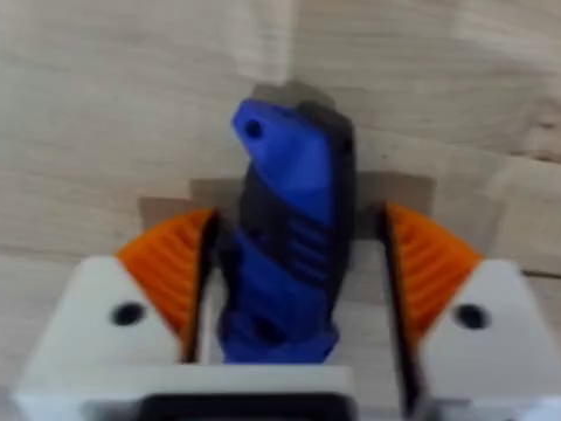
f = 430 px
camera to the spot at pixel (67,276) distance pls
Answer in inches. 8.3
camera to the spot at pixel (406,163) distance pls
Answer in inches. 7.1
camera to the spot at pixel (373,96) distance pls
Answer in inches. 6.6
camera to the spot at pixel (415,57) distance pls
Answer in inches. 6.4
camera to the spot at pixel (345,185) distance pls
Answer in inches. 7.1
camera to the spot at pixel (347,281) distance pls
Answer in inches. 8.4
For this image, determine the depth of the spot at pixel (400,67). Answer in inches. 6.4
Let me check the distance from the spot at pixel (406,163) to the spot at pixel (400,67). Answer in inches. 1.6
